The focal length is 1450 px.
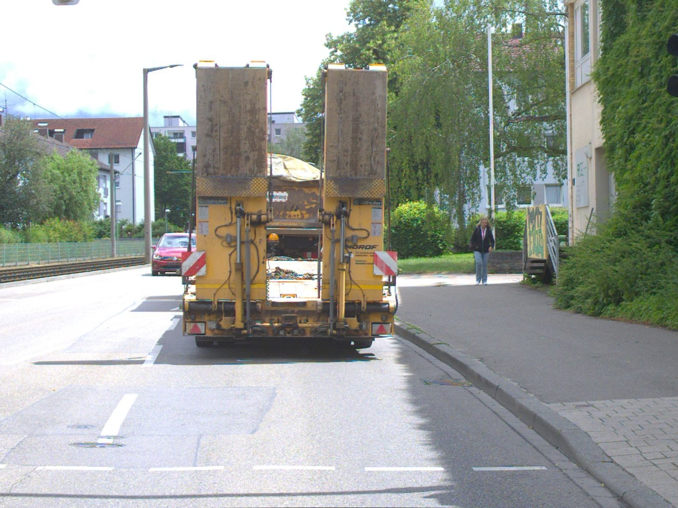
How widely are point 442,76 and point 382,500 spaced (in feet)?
135

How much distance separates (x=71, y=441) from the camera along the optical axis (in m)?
10.9

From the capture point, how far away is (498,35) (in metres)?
49.6

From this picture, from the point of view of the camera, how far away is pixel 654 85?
2561 centimetres

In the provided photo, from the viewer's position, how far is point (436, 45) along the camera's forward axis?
5040 cm

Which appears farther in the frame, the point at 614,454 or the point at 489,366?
the point at 489,366

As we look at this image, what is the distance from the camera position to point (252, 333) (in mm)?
16599

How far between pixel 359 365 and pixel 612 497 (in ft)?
29.4

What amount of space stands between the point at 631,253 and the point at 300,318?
24.4 ft

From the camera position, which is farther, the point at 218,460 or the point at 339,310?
the point at 339,310

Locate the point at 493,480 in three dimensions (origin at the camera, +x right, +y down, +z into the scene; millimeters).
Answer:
(989, 1445, 9331)

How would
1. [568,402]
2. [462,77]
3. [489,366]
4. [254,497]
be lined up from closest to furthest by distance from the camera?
[254,497] → [568,402] → [489,366] → [462,77]

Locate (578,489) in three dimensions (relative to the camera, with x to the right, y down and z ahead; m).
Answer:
(1.49, 1.45, 9.04)

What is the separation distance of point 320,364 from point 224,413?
16.6 feet

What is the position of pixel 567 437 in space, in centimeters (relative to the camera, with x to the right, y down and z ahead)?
(165, 132, 1049)

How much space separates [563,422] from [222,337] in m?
6.52

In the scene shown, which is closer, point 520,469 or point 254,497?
point 254,497

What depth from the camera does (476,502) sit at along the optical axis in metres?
8.44

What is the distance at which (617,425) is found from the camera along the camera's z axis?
10898 mm

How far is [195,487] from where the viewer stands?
905cm

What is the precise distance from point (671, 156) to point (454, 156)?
26.7 metres

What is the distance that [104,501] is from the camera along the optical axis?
8453 millimetres

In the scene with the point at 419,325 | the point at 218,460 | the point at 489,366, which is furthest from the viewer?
the point at 419,325
